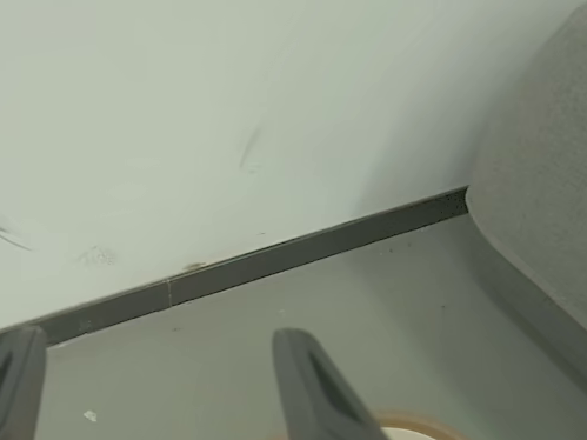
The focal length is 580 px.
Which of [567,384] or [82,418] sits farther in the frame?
[567,384]

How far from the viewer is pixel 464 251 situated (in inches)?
29.41

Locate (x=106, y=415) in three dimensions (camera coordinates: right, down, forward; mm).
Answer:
(-181, 192, 526)

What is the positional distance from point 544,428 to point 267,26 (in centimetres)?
44.4

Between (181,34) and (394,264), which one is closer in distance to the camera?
(181,34)

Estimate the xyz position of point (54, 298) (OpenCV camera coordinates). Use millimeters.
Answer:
(-246, 79, 561)

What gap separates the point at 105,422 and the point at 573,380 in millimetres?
467

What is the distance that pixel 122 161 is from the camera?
0.506m

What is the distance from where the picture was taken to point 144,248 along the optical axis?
58.1 centimetres

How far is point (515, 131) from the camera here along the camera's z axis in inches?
21.99

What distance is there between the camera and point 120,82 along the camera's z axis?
0.461 m

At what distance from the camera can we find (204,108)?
0.516 meters

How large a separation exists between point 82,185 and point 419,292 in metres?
0.397

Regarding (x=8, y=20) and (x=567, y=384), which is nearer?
(x=8, y=20)

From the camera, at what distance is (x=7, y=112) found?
16.81 inches

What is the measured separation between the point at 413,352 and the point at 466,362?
52 mm

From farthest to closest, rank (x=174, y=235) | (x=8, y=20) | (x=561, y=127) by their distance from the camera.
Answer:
(x=174, y=235)
(x=561, y=127)
(x=8, y=20)

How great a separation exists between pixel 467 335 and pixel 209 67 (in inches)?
15.27

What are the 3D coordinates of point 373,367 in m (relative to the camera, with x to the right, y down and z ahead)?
(0.082, 0.153, 0.604)

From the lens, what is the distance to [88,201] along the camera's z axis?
0.512 meters

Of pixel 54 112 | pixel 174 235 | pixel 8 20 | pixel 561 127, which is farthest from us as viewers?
pixel 174 235

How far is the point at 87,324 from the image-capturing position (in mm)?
598

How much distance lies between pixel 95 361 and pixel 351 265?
32.3 cm
